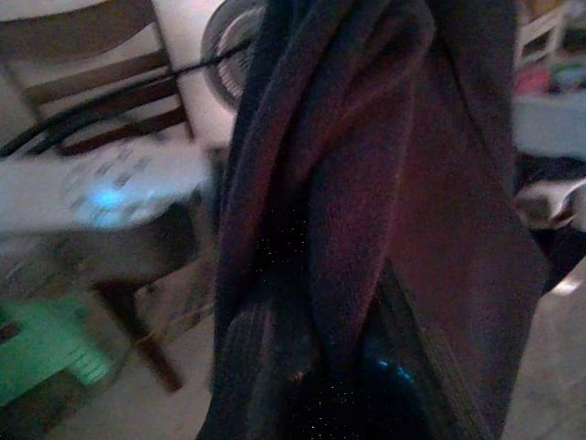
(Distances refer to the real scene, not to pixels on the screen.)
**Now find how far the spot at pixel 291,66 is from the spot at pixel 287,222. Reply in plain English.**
Going straight from the spot at pixel 287,222 to the spot at pixel 291,66 covers 2.7 cm.

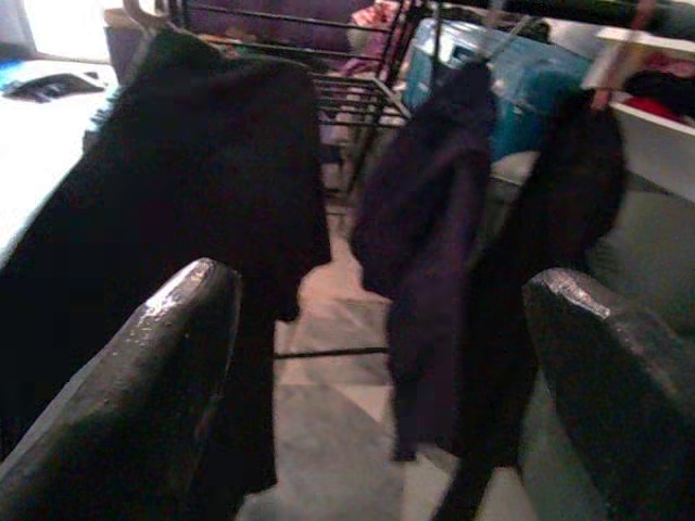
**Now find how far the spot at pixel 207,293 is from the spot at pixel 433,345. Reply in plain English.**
Going straight from the spot at pixel 433,345 to the spot at pixel 207,293 covers 34.8 cm.

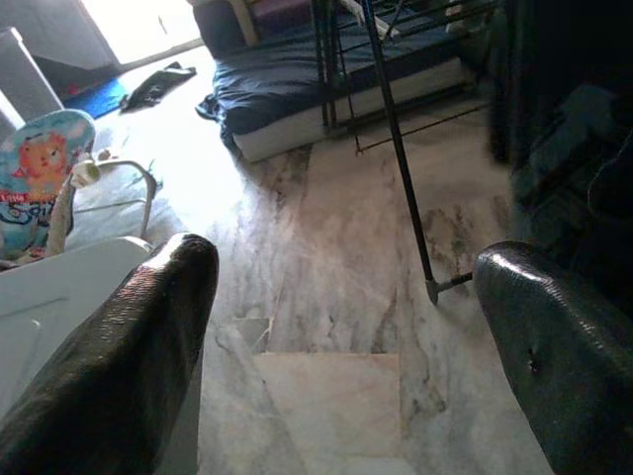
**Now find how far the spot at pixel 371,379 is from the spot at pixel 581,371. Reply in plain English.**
Going straight from the spot at pixel 581,371 to the spot at pixel 371,379 covers 83.2 cm.

